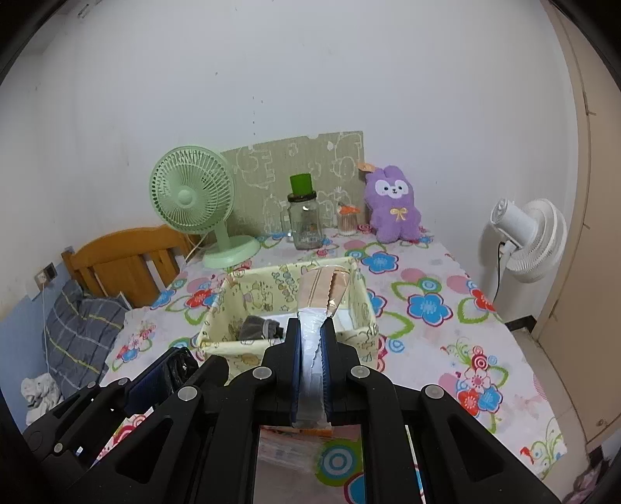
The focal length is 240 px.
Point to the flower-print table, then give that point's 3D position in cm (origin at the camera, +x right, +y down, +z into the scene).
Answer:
[427, 306], at (20.0, 7.0, 36.5)

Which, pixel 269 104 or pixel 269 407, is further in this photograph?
pixel 269 104

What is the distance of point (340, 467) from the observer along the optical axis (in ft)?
0.583

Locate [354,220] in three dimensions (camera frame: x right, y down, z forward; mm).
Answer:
(125, -123, 634)

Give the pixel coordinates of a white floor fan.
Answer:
[528, 237]

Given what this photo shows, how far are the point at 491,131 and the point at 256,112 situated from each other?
0.752 m

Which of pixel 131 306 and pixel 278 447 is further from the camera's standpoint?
pixel 131 306

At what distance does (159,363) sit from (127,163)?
2.848 feet

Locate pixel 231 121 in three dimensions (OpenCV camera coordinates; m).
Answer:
(-0.223, -0.415, 0.573)

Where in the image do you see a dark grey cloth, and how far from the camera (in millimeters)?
(254, 326), 327 millimeters

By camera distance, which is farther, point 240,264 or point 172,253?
point 172,253

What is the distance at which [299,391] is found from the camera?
0.094 meters

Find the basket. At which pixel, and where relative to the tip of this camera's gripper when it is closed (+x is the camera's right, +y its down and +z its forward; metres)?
[359,306], offset (0.059, 0.012, 0.147)

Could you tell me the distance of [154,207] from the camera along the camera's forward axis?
0.483 metres

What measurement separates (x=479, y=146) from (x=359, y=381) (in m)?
0.840

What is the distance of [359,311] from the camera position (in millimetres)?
278

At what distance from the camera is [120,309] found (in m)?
0.776

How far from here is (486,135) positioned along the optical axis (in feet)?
1.748

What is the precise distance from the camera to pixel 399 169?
23.90 inches

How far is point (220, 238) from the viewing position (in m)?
0.625

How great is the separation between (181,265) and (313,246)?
1.775 feet
